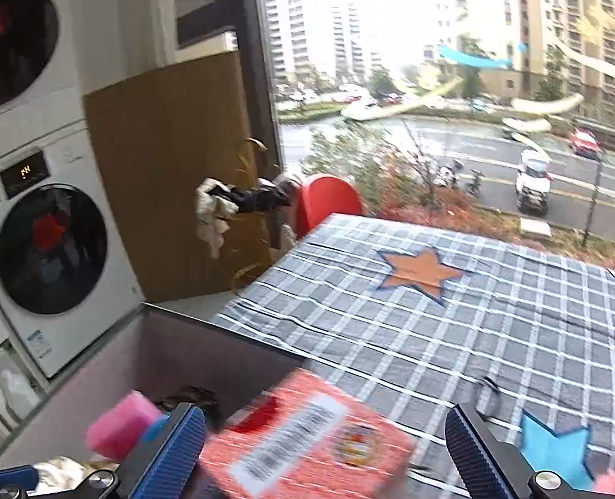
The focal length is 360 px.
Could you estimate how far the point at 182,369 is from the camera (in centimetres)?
37.5

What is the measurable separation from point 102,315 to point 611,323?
161.3 centimetres

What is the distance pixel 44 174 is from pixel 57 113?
0.233 metres

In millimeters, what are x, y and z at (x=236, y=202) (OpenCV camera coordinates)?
(-219, -147, 1089)

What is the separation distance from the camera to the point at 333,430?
0.486ft

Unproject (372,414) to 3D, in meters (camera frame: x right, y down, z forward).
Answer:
(0.031, 0.077, 0.153)

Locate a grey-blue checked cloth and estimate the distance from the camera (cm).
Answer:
(523, 319), 39.9 cm

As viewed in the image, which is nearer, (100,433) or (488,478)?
(488,478)

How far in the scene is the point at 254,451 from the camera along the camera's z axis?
5.64 inches

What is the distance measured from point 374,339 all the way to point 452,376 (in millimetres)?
105

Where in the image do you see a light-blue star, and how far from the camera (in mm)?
[556, 447], 236 mm

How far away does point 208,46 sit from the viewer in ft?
4.144

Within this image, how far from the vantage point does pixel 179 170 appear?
4.114 ft

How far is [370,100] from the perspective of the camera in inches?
43.44

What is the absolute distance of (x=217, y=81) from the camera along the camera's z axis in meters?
1.142

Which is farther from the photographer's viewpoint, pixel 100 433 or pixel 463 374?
pixel 463 374

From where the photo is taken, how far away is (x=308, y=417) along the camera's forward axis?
158mm

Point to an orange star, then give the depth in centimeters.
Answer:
[421,274], 51.4 centimeters

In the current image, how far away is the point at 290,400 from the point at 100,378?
9.51 inches

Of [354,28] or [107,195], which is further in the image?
[107,195]
